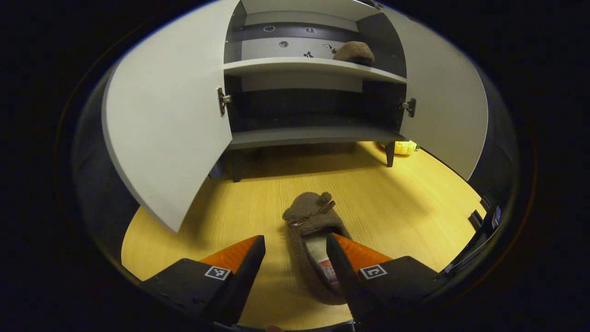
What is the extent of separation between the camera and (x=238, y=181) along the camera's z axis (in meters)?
0.37

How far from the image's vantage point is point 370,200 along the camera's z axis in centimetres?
29.3

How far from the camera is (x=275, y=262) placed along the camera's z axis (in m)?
0.19

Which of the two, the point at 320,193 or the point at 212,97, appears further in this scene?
the point at 320,193

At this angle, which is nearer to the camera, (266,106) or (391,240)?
(391,240)

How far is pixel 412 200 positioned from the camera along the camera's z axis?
0.28 metres

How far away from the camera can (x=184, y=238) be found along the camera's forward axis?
0.21 m

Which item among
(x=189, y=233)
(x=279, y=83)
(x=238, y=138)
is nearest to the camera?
(x=189, y=233)

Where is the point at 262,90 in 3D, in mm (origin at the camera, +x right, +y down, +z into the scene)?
(-121, -323, 465)

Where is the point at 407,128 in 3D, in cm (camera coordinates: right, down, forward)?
(30.0, -11.8, 29.5)

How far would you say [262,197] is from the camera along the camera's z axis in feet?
1.06

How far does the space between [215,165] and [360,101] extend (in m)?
0.61

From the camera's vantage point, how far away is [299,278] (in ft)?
0.54

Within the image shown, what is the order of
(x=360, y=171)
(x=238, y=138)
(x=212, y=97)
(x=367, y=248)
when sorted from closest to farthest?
(x=367, y=248)
(x=212, y=97)
(x=238, y=138)
(x=360, y=171)

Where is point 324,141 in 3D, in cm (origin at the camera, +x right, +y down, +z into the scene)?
(6.5, -6.6, 31.8)

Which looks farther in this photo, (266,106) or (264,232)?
(266,106)

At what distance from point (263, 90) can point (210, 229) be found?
1.706 ft

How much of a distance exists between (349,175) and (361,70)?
306 millimetres

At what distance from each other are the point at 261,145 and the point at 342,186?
218mm

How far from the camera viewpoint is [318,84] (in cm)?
47.5

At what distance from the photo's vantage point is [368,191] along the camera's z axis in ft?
1.05

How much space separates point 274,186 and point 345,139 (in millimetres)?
212

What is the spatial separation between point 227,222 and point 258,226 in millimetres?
68
